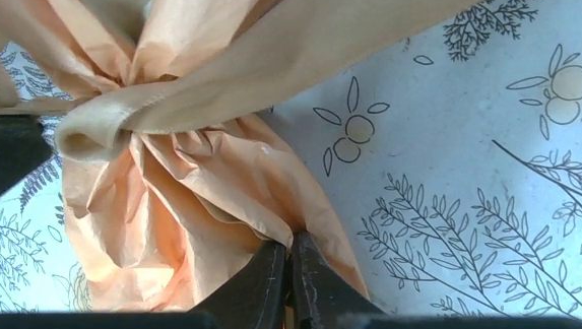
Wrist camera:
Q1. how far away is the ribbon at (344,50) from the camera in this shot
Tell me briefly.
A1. 13.4 cm from the camera.

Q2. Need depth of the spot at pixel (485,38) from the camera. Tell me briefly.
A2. That's 12.7 cm.

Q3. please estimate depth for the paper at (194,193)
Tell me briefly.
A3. About 12.5 cm.

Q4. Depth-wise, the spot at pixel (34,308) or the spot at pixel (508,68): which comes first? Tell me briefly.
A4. Closer: the spot at pixel (508,68)

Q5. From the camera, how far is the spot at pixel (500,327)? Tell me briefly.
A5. Looks like 3.3 cm.

